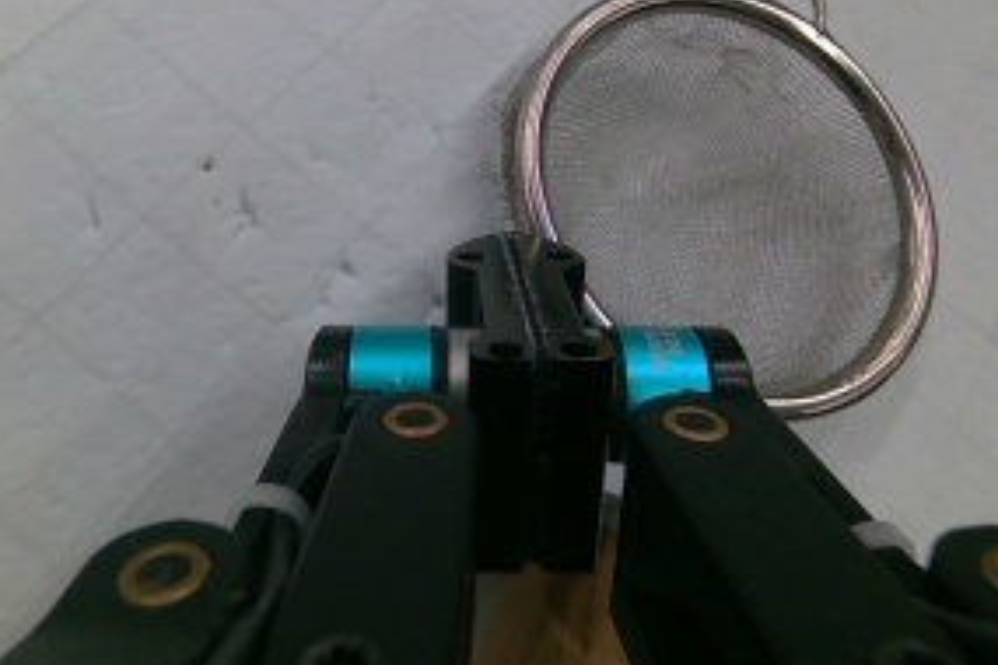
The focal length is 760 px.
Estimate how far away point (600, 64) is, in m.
0.121
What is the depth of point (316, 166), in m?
0.116
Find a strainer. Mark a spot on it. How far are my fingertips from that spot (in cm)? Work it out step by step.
Where the fingertips would meet: pixel (499, 316), depth ≈ 11.4 cm
Strainer: pixel (716, 162), depth ≈ 13.2 cm
Forward = object depth − fingertip depth = 13.2 − 11.4 = 1.8 cm
Right of the fingertips ≈ 3.9 cm
Down from the fingertips ≈ -2.6 cm
Straight-line distance = √(forward² + right² + down²) = √(1.8² + 3.9² + (-2.6)²) = 5.0 cm
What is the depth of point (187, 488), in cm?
9.7
